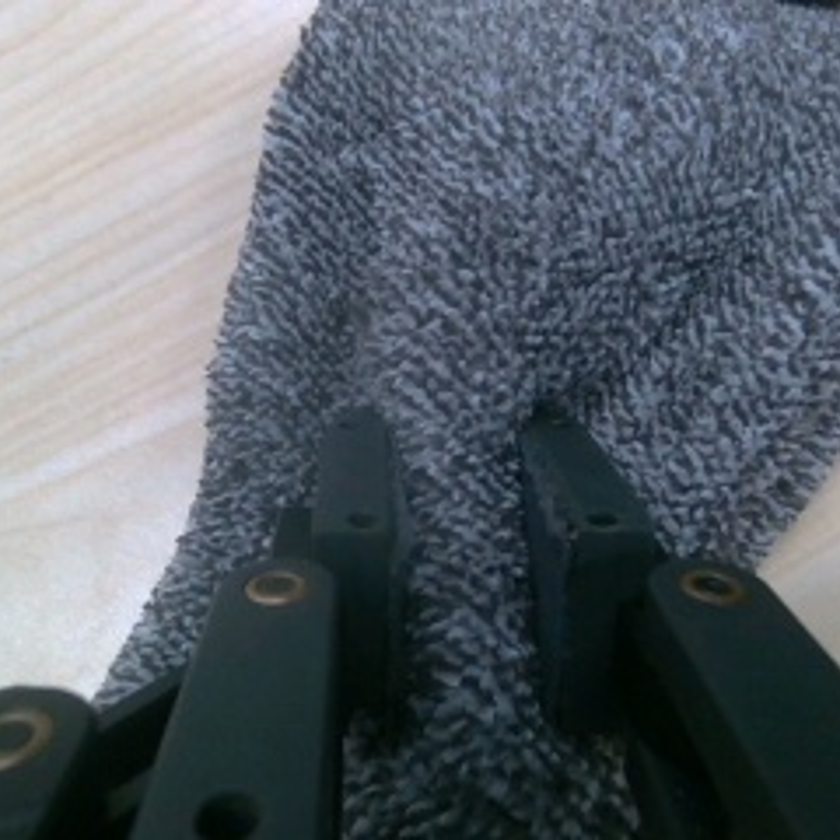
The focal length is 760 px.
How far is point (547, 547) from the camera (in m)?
0.081
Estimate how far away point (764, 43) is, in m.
0.105
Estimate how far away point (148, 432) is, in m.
0.140
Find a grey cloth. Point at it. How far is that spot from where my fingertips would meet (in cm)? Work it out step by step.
Where the fingertips would meet: at (439, 470), depth ≈ 11.4 cm
Grey cloth: at (614, 246), depth ≈ 10.3 cm
Forward = object depth - fingertip depth = 10.3 - 11.4 = -1.1 cm
Right of the fingertips ≈ 2.3 cm
Down from the fingertips ≈ -3.1 cm
Distance = sqrt(forward^2 + right^2 + down^2) = sqrt((-1.1)^2 + 2.3^2 + (-3.1)^2) = 4.0 cm
